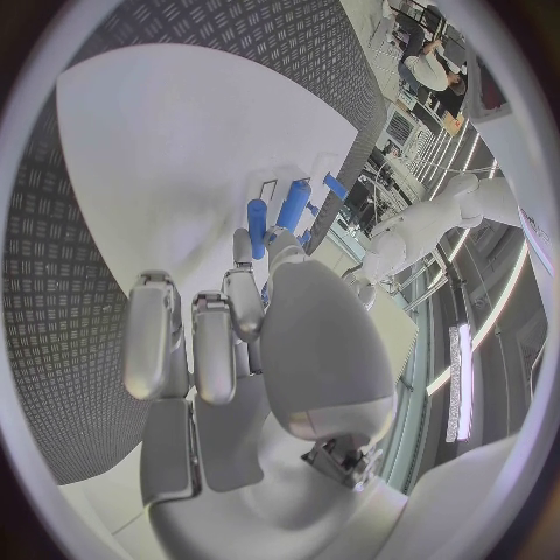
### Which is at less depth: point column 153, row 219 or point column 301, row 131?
Point column 153, row 219 is nearer the lens.

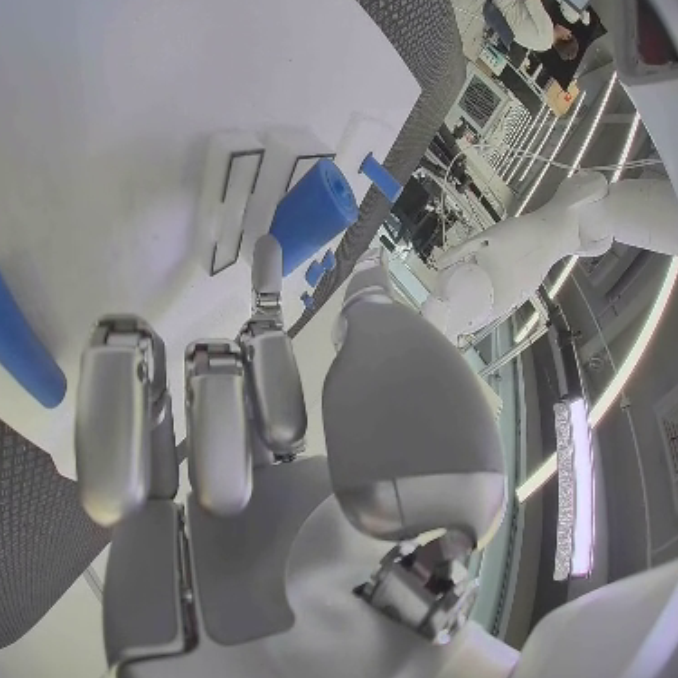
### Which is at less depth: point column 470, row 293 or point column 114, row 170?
Point column 114, row 170 is nearer the lens.

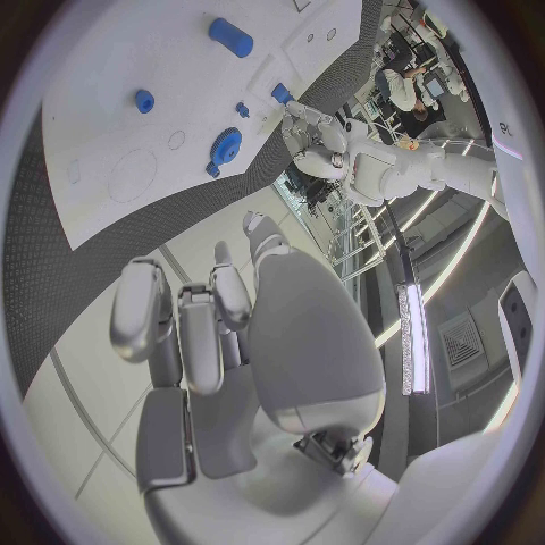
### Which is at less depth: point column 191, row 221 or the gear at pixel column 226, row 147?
The gear at pixel column 226, row 147 is nearer the lens.

